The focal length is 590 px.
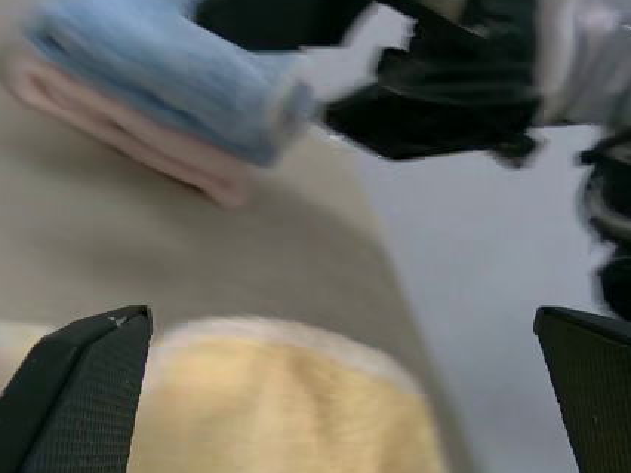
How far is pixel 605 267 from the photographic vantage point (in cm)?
37.5

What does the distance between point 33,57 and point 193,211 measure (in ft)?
0.386

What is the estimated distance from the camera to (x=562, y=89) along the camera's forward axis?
0.877 feet

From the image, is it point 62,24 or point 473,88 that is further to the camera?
point 62,24

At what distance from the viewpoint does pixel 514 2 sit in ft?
0.694

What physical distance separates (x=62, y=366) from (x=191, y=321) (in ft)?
0.603

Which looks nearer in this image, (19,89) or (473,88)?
(473,88)

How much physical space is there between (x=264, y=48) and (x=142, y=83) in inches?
4.17

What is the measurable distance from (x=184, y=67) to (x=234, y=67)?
0.029m

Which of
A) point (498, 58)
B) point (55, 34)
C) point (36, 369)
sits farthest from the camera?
point (55, 34)

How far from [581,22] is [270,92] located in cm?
15.3

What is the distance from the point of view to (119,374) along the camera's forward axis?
0.277 feet

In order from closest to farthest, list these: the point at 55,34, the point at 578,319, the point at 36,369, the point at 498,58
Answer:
the point at 36,369, the point at 578,319, the point at 498,58, the point at 55,34

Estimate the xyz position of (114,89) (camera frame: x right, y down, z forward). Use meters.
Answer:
(-0.108, -0.079, 0.313)

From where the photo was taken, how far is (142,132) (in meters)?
0.332

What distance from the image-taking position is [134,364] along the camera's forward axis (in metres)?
0.091

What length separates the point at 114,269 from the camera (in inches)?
9.89

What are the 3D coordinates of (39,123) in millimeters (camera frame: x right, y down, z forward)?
(-154, -63, 320)

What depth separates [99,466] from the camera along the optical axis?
0.242ft

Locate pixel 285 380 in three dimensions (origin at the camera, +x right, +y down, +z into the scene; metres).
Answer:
(-0.012, 0.057, 0.226)

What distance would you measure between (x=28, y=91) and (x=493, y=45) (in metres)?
0.244

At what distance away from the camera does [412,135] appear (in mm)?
234

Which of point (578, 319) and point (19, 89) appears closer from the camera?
point (578, 319)
